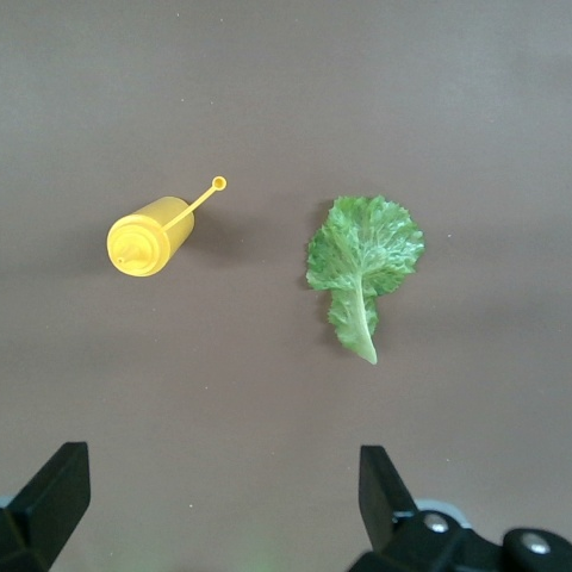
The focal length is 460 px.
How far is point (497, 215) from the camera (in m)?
0.475
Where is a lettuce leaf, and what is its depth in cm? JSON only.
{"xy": [368, 244], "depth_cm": 46.7}
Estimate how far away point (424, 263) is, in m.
0.490
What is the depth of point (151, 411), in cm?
54.4
